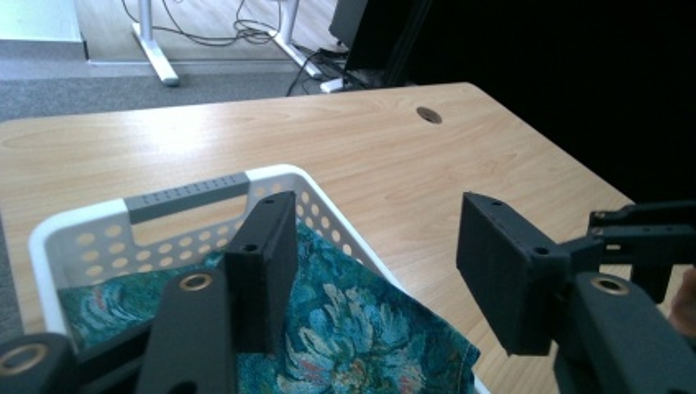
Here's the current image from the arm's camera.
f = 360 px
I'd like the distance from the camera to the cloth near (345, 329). about 0.227 metres
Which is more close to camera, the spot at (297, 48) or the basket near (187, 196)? the basket near (187, 196)
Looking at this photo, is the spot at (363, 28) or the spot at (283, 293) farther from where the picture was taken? the spot at (363, 28)
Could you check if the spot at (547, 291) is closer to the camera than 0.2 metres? yes
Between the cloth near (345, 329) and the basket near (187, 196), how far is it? about 0.132 metres
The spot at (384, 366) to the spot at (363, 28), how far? about 1.629 metres
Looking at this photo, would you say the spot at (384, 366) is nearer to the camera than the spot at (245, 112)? yes
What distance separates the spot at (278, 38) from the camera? about 2.063 metres
